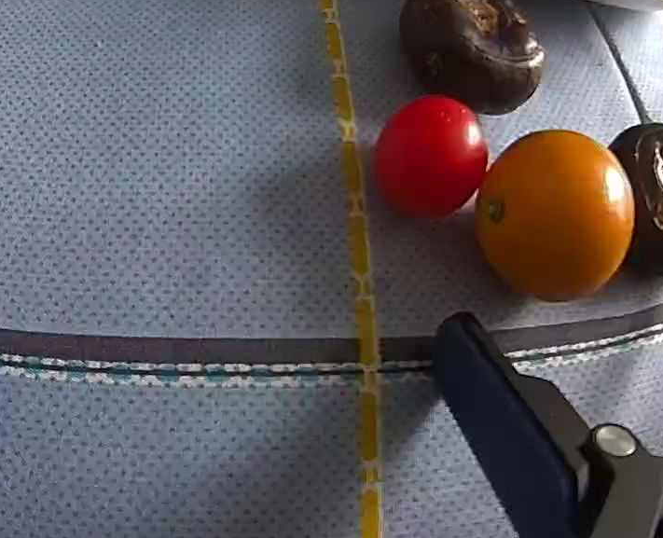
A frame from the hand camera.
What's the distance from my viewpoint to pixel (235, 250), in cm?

roughly 12.5 centimeters

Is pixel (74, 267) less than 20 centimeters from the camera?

yes

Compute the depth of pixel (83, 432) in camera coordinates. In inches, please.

roughly 4.1 inches

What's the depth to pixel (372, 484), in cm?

roughly 11.1 centimeters

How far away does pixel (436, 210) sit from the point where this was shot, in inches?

roughly 5.0 inches

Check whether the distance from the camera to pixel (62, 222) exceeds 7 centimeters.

yes

